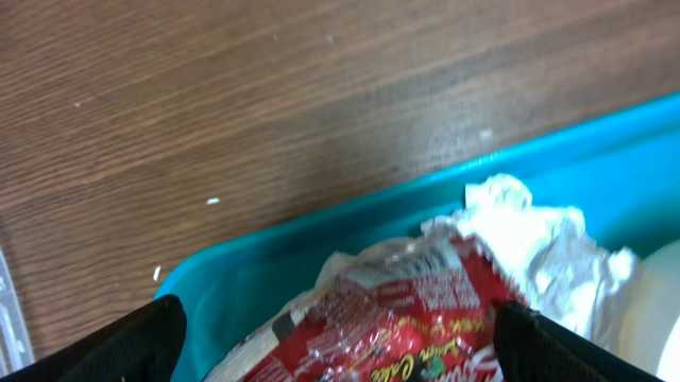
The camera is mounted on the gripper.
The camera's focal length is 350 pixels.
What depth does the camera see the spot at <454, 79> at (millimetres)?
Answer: 154 millimetres
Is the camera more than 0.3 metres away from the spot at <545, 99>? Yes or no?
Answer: no
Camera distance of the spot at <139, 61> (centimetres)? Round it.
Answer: 18 centimetres
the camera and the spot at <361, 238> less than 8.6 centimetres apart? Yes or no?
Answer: no
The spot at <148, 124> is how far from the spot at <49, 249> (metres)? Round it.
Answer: 0.09 metres
